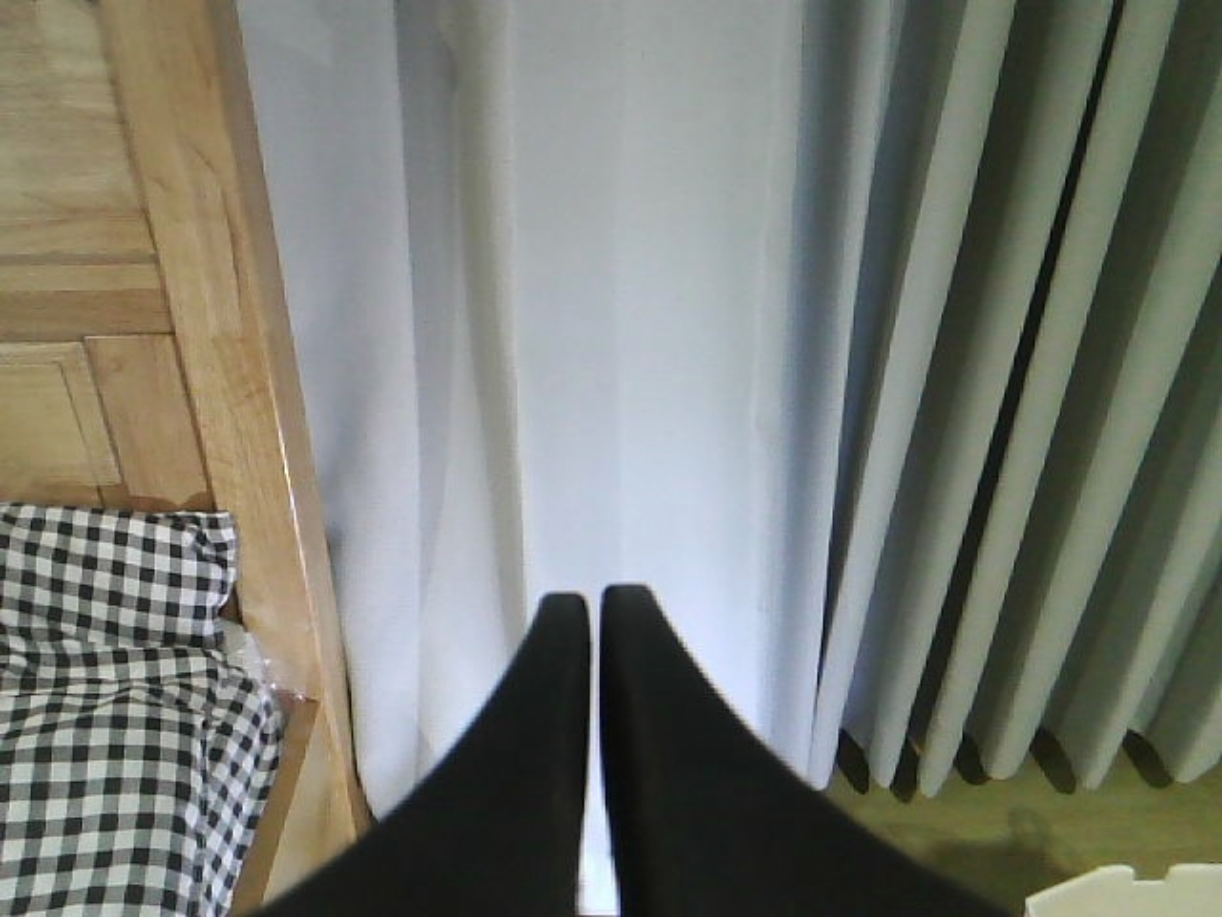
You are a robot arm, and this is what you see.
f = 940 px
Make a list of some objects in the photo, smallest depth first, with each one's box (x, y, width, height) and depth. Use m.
1. black white checkered cloth: [0, 504, 281, 411], 0.593 m
2. wooden bed frame: [0, 0, 369, 909], 0.678 m
3. white plastic object: [220, 619, 49, 65], 0.761 m
4. white curtain: [241, 0, 981, 812], 0.921 m
5. vertical blind: [773, 0, 449, 793], 1.094 m

